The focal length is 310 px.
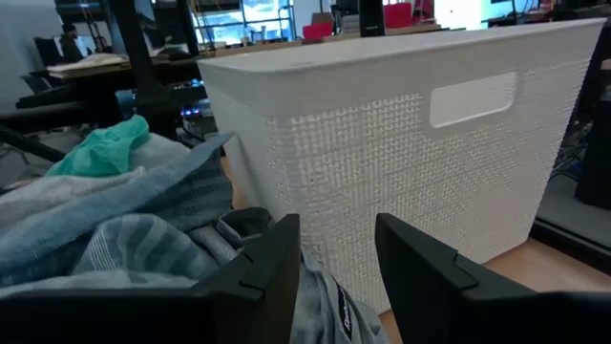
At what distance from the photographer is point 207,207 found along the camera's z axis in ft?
0.810

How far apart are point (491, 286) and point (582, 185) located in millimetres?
2227

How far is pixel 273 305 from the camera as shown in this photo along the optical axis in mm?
64

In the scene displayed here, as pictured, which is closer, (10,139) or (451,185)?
(451,185)

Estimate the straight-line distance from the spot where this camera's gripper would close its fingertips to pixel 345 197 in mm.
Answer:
95

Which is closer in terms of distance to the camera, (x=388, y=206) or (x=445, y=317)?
(x=445, y=317)

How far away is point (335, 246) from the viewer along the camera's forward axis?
21.6 cm

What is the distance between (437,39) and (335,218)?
301 mm

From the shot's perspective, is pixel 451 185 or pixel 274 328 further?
pixel 451 185

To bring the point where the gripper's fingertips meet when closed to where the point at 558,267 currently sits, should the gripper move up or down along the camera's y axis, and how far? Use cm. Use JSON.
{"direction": "down", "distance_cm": 7.2}

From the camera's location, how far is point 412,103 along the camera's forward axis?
0.196 m

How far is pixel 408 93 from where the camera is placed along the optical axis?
0.628ft

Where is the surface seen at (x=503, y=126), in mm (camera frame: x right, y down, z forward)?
(153, -37, 240)

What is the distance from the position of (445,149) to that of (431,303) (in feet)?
0.588

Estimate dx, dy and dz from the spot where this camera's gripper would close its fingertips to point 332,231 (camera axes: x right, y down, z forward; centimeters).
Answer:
(0.6, 2.1, 10.1)

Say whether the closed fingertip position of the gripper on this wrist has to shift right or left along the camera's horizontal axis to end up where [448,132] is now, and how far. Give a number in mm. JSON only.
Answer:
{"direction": "right", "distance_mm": 89}

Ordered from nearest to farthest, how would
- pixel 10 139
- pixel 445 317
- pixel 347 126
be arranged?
pixel 445 317, pixel 347 126, pixel 10 139

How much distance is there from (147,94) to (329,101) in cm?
58.5

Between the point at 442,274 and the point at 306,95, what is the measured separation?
12.4 cm

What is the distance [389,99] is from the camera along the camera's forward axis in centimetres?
18.7

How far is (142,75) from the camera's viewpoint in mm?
618

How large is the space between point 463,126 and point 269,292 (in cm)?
20.9

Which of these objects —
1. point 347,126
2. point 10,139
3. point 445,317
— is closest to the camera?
point 445,317

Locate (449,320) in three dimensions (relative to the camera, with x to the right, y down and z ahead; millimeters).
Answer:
(28, 29, 60)

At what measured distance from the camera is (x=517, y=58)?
217 mm

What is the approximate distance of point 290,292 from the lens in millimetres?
85

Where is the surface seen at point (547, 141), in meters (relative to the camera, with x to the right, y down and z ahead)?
(0.213, -0.028, 0.271)
